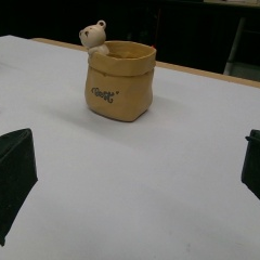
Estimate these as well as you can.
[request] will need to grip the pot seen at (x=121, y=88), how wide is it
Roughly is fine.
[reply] roughly 8 centimetres
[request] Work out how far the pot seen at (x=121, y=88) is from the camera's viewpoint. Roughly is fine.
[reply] roughly 26 centimetres
